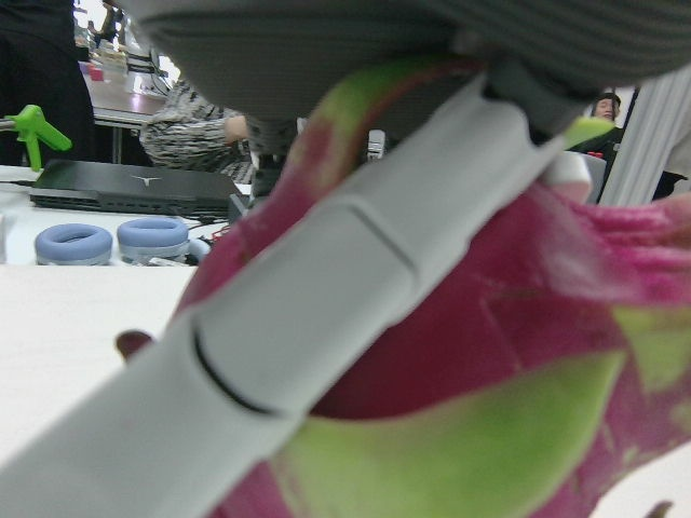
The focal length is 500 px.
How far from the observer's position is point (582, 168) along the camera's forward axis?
126 mm

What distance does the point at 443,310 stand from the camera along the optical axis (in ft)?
0.274

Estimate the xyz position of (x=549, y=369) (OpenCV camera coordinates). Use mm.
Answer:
(33, 18, 82)

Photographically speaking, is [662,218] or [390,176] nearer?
[390,176]

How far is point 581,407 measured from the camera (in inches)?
3.15

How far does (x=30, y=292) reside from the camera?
1.320 ft

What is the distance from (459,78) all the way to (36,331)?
0.375m

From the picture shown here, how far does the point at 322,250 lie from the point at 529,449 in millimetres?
46

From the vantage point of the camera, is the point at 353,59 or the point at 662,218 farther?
the point at 662,218

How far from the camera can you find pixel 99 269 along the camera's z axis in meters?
0.462

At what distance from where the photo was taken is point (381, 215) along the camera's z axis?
0.065 metres

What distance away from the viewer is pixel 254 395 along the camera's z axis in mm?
62

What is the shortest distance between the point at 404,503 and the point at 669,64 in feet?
0.240

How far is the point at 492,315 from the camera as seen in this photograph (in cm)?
8.3

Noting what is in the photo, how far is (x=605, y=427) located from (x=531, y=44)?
0.064m

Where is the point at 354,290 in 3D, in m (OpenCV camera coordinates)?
(0.001, 0.004, 0.064)

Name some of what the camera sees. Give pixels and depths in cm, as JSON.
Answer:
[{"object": "fruit", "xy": [518, 324], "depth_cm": 8.3}]
